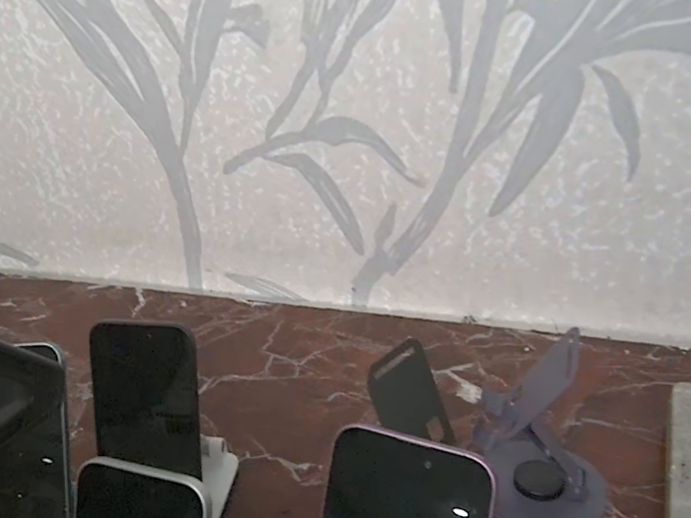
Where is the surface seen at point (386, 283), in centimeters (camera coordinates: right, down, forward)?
(3.8, 2.6, 72.8)

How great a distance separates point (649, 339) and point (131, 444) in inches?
19.26

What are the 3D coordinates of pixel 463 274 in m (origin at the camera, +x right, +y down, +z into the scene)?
(0.112, 0.017, 0.700)

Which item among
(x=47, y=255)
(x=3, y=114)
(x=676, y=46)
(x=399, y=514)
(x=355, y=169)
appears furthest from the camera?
(x=47, y=255)

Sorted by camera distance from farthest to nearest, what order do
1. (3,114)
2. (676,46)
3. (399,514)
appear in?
(3,114) > (676,46) > (399,514)

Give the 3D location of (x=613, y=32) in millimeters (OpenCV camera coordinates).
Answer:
(208, -167, 584)

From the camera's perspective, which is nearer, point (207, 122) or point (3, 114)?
point (207, 122)

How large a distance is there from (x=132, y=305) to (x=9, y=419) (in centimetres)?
56.0

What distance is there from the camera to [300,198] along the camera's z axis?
71.8 centimetres

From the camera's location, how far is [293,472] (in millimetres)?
506

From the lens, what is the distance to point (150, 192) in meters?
0.766

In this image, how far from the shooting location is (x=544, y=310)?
2.271ft

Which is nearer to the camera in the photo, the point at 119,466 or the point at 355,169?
the point at 119,466

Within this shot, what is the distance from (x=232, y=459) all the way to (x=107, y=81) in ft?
1.407

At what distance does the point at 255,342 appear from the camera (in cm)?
66.1

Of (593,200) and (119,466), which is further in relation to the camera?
(593,200)

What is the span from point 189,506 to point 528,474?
0.925ft

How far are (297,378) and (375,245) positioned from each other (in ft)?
0.571

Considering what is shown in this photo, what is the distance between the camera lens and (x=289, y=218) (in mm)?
730

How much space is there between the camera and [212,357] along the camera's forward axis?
64.2cm

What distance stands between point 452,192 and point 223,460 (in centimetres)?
32.6

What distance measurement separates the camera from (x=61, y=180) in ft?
2.603

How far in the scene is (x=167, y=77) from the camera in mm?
702
